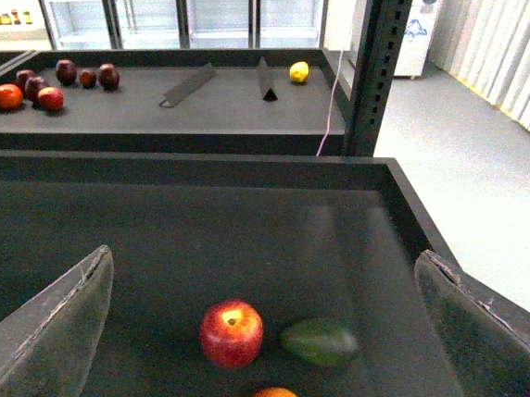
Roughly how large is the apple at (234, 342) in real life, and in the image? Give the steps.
Actual size ≈ 7.8 cm
Edge pixels: (222, 303), (242, 365)
Apparent size = √((242 − 222)² + (365 − 303)²) = 65 px
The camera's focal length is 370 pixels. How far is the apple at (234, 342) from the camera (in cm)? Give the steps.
Depth = focal length × actual size ÷ apparent size = 370 × 7.8 ÷ 65 = 44.4 cm
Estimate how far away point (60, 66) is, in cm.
133.9
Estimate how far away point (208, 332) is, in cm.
45.8
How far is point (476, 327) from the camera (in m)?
0.078
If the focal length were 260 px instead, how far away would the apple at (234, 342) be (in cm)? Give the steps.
Depth = focal length × actual size ÷ apparent size = 260 × 7.8 ÷ 65 = 31.2 cm
